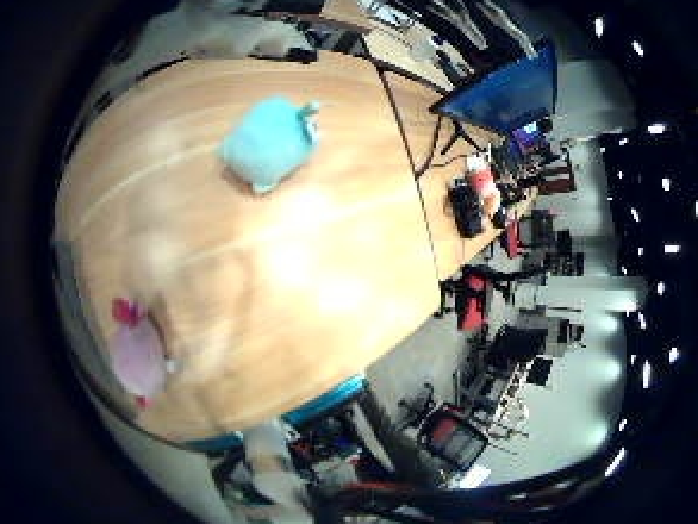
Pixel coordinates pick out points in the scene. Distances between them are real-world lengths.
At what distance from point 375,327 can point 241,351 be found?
0.257m

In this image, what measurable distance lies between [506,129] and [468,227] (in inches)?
27.45

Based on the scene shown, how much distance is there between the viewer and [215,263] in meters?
0.236

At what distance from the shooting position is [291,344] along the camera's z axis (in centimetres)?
29.6

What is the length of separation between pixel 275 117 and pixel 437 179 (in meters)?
0.522

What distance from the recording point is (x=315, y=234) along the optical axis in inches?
11.90

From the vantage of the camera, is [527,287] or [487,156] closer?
[487,156]

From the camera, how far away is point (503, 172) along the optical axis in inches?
31.76

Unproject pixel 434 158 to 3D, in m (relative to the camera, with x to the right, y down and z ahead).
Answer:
(0.289, -0.350, 0.495)

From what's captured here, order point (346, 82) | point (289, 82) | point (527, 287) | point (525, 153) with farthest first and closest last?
1. point (527, 287)
2. point (525, 153)
3. point (346, 82)
4. point (289, 82)

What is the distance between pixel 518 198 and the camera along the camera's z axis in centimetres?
69.8

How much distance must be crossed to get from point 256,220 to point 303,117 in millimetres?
165

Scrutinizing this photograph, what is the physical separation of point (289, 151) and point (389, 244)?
0.860ft

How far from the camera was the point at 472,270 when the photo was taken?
1.006 m

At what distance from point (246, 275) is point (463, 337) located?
2.465 metres

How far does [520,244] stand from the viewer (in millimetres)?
1662

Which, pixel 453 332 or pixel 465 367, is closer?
pixel 453 332

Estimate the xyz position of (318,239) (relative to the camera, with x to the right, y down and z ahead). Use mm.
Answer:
(-54, -38, 304)

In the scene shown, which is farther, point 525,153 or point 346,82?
point 525,153

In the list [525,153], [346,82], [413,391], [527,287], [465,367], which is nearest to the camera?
[346,82]

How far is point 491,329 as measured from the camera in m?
2.330

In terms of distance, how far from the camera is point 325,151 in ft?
0.961

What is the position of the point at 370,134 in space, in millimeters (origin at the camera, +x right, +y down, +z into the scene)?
(41, -282, 331)
